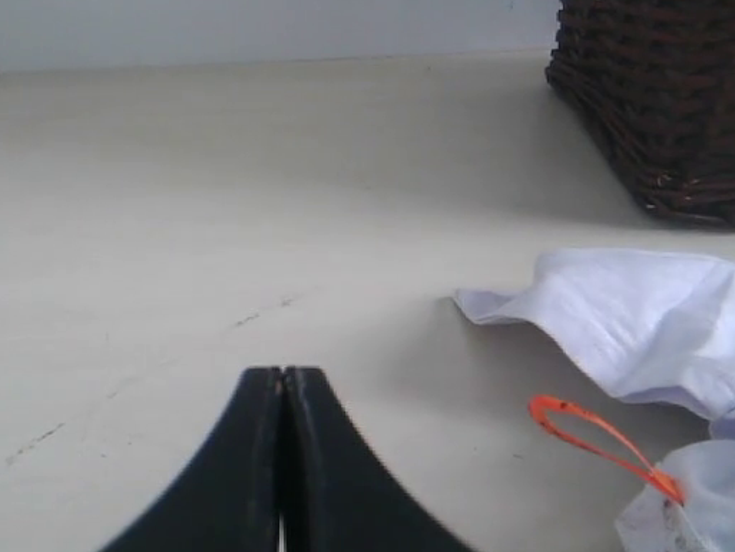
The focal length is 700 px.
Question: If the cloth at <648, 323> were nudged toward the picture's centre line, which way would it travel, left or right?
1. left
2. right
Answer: 1.

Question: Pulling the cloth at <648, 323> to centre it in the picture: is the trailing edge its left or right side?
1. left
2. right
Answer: 2.

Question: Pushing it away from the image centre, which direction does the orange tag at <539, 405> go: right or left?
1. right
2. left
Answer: 1.

